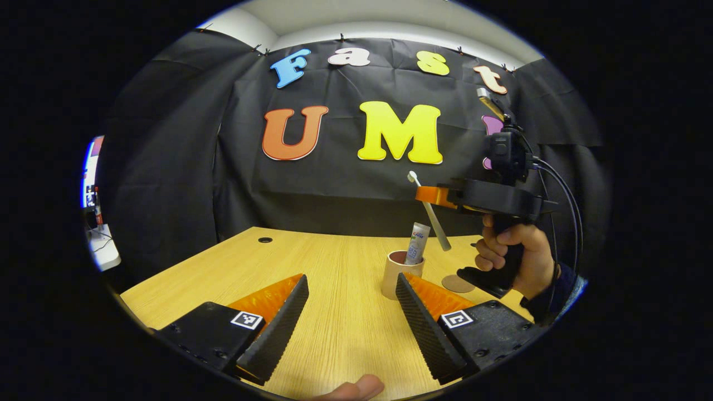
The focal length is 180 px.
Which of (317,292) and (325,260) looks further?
(325,260)

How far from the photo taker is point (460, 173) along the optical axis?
63.7cm

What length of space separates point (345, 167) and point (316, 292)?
1.678ft

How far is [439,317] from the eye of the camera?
0.072 metres

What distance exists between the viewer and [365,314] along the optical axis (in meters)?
0.248

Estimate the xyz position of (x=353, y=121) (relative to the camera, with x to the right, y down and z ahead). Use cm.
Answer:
(-0.2, -39.0, 64.7)

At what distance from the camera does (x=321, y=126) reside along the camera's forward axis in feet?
2.125

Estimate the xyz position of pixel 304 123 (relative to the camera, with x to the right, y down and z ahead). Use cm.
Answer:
(-21.0, -39.3, 65.1)

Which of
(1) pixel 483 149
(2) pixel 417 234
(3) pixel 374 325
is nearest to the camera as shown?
(3) pixel 374 325

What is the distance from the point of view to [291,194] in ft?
2.219

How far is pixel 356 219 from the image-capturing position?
70.0 cm

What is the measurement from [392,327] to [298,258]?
32.3cm

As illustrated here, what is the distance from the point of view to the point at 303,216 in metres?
0.692

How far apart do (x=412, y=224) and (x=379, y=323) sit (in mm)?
540

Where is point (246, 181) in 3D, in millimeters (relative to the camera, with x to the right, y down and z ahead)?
(-472, -120, 669)

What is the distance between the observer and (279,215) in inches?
27.07

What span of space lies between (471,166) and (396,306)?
682 mm

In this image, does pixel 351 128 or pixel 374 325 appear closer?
pixel 374 325

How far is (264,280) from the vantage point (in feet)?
1.037

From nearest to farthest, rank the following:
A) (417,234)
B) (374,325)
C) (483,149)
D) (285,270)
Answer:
(374,325), (417,234), (285,270), (483,149)

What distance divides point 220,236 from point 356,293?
779mm

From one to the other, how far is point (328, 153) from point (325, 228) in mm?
336

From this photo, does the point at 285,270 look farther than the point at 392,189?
No
